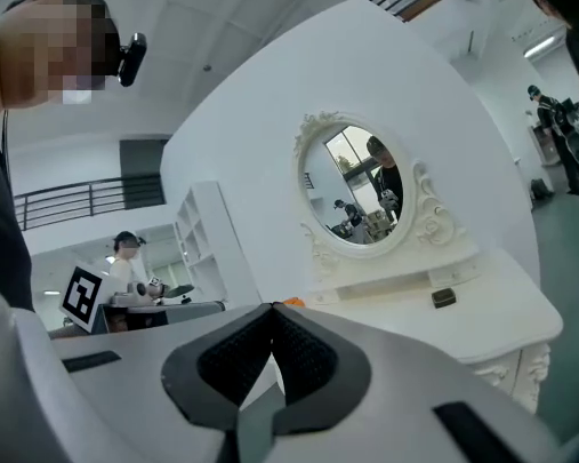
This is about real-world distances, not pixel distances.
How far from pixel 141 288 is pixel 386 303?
72.6 centimetres

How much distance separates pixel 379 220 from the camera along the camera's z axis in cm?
70.5

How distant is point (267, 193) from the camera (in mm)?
1044

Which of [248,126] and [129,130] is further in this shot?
[129,130]

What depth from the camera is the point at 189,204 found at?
1.388m

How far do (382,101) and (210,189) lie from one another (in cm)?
133.0

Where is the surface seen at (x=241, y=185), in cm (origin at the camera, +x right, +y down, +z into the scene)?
(-34.4, -32.8, 118.0)

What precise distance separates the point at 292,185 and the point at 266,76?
744mm

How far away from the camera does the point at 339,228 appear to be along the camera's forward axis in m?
0.833

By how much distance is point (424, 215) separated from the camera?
563mm

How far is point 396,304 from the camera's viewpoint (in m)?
0.552

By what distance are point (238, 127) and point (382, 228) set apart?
3.708 ft

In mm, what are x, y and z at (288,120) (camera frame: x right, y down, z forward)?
(2, -601, 830)

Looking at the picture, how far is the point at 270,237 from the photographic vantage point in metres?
1.116

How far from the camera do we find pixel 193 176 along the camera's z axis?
1681 mm

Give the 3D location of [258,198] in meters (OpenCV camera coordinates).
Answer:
(-0.201, -0.216, 1.101)

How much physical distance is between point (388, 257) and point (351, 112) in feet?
2.090

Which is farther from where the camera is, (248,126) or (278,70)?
(248,126)

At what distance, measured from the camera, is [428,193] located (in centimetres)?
53.5

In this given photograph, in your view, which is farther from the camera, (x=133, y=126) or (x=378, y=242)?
(x=133, y=126)

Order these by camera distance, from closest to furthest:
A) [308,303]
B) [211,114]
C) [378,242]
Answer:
[378,242]
[308,303]
[211,114]

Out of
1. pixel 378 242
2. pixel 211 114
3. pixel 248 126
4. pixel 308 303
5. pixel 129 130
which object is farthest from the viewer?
pixel 129 130

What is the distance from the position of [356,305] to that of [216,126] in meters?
1.623
